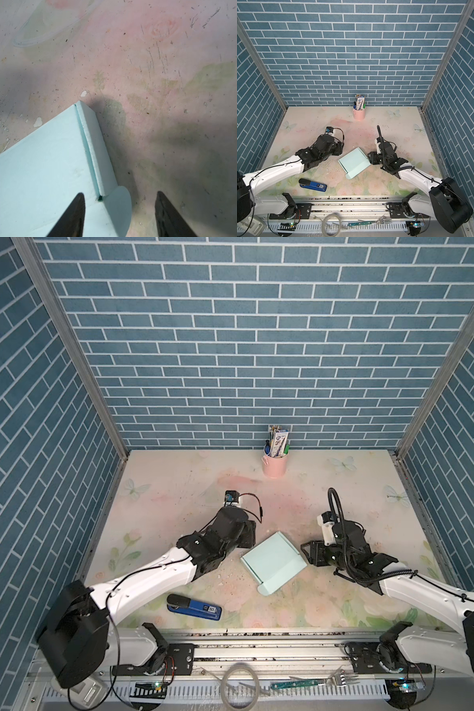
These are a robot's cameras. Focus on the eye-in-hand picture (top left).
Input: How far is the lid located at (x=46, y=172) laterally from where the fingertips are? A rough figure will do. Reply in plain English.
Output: For the lid located at (x=46, y=172): 79 millimetres left.
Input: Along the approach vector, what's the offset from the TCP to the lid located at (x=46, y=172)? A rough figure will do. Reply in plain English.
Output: 53 millimetres along the approach axis.
